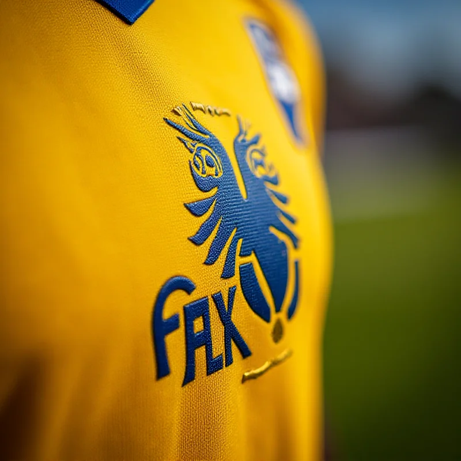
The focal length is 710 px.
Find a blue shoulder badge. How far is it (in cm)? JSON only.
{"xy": [278, 74], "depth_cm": 36.6}
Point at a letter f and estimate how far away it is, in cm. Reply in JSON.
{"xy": [168, 322], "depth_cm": 24.7}
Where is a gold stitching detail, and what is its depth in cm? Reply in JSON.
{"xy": [267, 366], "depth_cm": 28.8}
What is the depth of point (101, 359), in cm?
23.4
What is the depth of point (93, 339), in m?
0.230
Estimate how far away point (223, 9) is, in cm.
34.0
